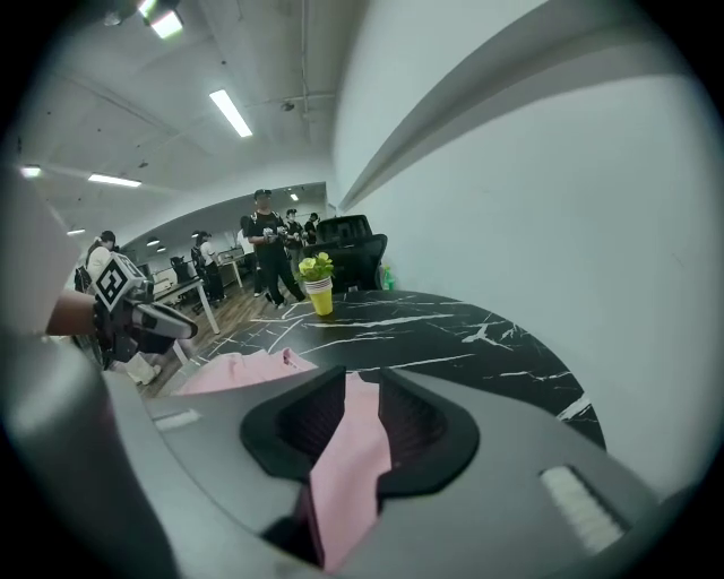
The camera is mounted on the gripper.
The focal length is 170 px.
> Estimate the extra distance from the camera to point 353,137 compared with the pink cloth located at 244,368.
125.3 cm
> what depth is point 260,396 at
5.3 cm
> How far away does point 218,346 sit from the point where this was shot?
35.9 cm
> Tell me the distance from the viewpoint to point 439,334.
33.3 cm
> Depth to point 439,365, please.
25.4 cm
